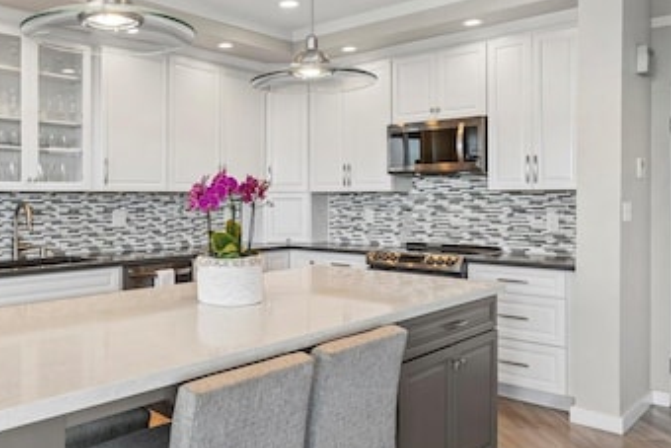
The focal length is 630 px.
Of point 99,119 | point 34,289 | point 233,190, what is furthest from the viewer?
point 99,119

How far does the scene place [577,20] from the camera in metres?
4.19

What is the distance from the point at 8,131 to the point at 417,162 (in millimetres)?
2897

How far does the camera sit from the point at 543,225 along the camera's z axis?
4.78 m

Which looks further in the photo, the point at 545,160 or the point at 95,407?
the point at 545,160

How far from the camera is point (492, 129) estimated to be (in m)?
4.62

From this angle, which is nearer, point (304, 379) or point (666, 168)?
point (304, 379)

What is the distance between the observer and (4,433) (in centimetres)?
118

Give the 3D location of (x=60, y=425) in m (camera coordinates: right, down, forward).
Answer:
(-0.58, 0.43, 1.27)

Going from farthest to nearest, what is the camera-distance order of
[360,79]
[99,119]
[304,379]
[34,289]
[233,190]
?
[99,119]
[34,289]
[360,79]
[233,190]
[304,379]

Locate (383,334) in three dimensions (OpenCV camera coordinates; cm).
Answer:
(13, 34, 202)

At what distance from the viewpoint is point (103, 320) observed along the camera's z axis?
2.00m

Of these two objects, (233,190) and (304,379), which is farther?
(233,190)

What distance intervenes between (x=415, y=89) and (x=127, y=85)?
7.06 ft

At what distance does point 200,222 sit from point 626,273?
10.1 feet

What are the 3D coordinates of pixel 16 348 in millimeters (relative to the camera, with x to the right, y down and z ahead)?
(-851, 335, 1588)

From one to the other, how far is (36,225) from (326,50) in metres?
2.65

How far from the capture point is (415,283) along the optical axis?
300cm

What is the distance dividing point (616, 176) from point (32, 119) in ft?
11.3

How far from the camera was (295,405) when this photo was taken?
1673mm

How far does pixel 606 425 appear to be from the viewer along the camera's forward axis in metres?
3.92

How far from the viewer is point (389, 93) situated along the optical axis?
5.06m

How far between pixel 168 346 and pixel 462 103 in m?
3.52
